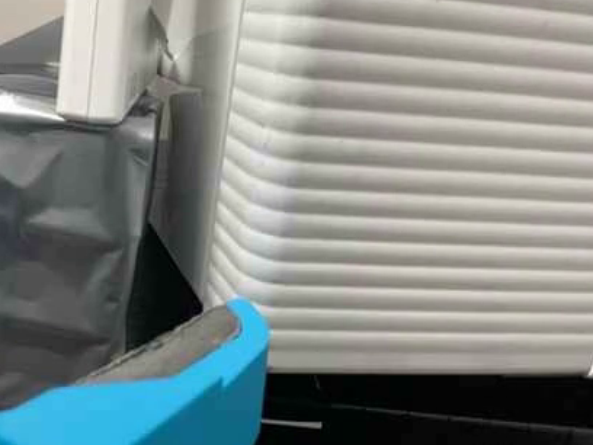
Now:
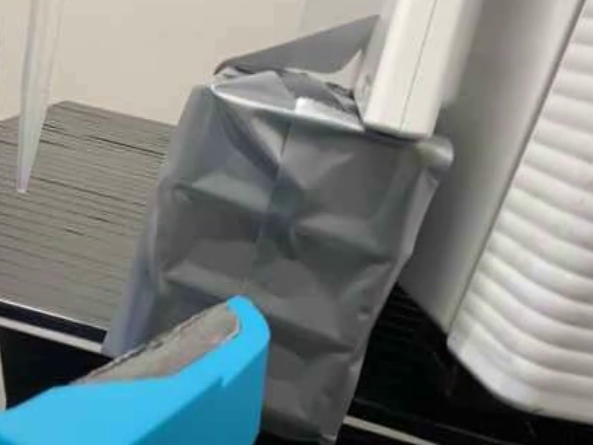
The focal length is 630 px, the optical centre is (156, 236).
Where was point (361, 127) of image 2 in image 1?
[60, 117]
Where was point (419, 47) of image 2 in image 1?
[92, 31]
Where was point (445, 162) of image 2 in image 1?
[148, 142]
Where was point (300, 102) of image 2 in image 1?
[0, 98]
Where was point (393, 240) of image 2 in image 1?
[119, 226]
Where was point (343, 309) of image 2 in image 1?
[91, 301]
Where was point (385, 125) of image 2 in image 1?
[75, 114]
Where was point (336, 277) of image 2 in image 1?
[76, 270]
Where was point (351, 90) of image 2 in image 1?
hidden
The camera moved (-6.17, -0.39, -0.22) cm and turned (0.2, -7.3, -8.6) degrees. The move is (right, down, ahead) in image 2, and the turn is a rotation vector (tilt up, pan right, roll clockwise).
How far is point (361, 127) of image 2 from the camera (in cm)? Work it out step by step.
Match in image 1: (60, 117)
Lens distortion: small
Corrected for the turn = (60, 117) rotated by (-0.2, 7.3, 8.6) degrees = (159, 113)
Disparity in x = 159 − 361 = -202 px
Pixels from centre = 159 − 156 = 3 px
Depth = (focal length × move right − pixels from centre × move ahead) ÷ disparity = (630 × (-6.17) − 3 × (-0.22)) ÷ (-202) = (-3887.1 − (-0.66)) ÷ (-202) = -3886.44 ÷ (-202) = 19.2 cm
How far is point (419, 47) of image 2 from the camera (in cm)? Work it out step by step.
Match in image 1: (92, 31)
Lens distortion: small
Corrected for the turn = (92, 31) rotated by (-0.2, 7.3, 8.6) degrees = (203, 33)
Disparity in x = 203 − 419 = -216 px
Pixels from centre = 203 − 156 = 47 px
Depth = (focal length × move right − pixels from centre × move ahead) ÷ disparity = (630 × (-6.17) − 47 × (-0.22)) ÷ (-216) = (-3887.1 − (-10.34)) ÷ (-216) = -3876.76 ÷ (-216) = 17.9 cm
